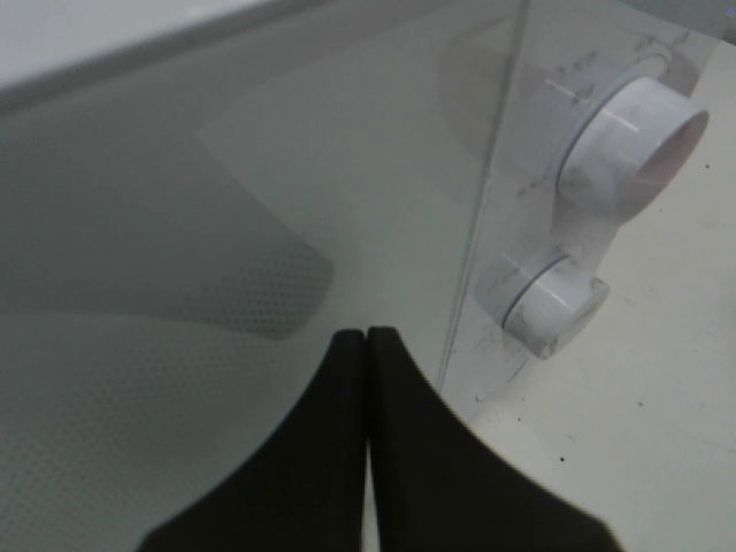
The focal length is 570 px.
measured depth of point (220, 194) (cm):
9
dist point (616, 108) to point (652, 426) (cm):
21
point (87, 263) distance to camera (cm):
8
farther item, point (616, 108) vs point (138, 185):
point (616, 108)
point (40, 144) observed depth (cm):
7
range point (138, 185) to point (637, 321) (cm):
33
